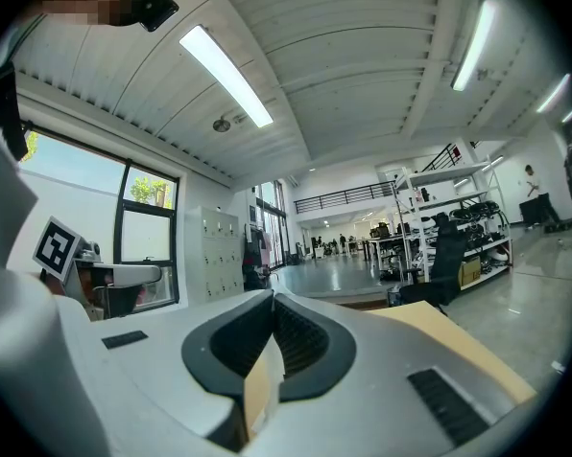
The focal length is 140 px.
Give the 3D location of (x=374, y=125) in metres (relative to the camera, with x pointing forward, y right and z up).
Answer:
(1.815, 1.443, 1.634)

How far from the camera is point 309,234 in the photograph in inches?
208.81

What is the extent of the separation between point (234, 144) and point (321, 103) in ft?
4.54

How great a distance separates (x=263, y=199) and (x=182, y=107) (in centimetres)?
320.1

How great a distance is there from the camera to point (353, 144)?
2.25 metres

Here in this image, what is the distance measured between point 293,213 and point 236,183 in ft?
7.61

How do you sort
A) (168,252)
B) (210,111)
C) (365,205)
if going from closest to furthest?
1. (210,111)
2. (168,252)
3. (365,205)

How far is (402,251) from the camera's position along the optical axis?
352.7cm

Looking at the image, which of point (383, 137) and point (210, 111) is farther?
point (383, 137)

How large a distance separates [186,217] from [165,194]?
0.62m

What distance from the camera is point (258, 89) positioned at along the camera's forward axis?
1162mm

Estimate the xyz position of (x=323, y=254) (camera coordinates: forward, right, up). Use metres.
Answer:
(5.060, 1.348, -0.924)

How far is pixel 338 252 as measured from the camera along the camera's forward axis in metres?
4.95

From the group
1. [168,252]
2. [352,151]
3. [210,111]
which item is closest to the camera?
[210,111]

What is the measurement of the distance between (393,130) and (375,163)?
2.63 meters

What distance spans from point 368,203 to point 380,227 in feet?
2.76

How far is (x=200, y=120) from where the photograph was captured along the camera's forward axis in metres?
1.38

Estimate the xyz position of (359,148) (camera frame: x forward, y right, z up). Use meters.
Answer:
(2.231, 1.320, 1.399)

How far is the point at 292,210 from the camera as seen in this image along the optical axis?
481.8cm

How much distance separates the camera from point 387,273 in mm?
2235

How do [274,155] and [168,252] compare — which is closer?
[168,252]

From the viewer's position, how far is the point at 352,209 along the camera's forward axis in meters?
4.35

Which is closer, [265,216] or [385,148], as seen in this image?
[385,148]
